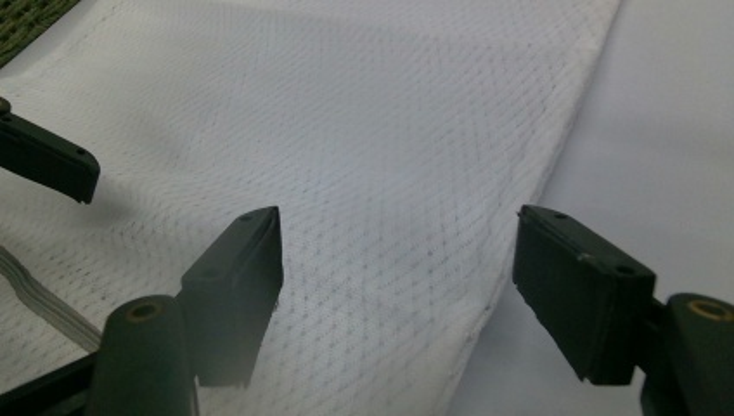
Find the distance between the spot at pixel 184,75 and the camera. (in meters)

0.257 meters.

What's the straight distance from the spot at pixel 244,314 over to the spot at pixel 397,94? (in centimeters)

15.9 centimeters.

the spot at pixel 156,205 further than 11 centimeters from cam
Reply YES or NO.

YES.

